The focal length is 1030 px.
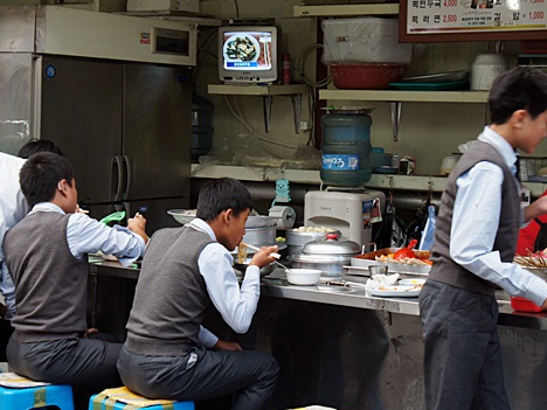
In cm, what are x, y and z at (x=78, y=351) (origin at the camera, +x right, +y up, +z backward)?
(-82, -61, -429)

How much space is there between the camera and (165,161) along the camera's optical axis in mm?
7995

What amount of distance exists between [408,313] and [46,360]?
1502mm

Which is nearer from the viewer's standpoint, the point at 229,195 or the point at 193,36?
the point at 229,195

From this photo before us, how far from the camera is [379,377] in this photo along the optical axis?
4.51 m

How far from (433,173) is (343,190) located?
0.86 meters

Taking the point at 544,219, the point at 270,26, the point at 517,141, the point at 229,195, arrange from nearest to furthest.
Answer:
the point at 517,141, the point at 229,195, the point at 544,219, the point at 270,26

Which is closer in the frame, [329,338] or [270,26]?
[329,338]

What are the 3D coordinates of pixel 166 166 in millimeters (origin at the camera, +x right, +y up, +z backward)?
(-836, 301, -8014)

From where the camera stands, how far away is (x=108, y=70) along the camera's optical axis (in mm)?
7375

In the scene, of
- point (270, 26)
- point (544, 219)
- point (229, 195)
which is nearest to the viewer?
point (229, 195)

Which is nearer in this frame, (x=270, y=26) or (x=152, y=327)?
(x=152, y=327)

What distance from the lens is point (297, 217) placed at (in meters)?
7.67

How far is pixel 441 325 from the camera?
11.5ft

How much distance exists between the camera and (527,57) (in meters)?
6.51

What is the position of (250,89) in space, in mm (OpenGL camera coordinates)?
(-170, 860, -7646)

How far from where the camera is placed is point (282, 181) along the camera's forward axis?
20.9ft

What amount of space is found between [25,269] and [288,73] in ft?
12.7

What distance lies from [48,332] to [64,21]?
3179 millimetres

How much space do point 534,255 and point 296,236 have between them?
3.68ft

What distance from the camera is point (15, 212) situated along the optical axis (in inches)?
181

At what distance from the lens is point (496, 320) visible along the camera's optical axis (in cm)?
357

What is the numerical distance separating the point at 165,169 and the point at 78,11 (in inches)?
60.4
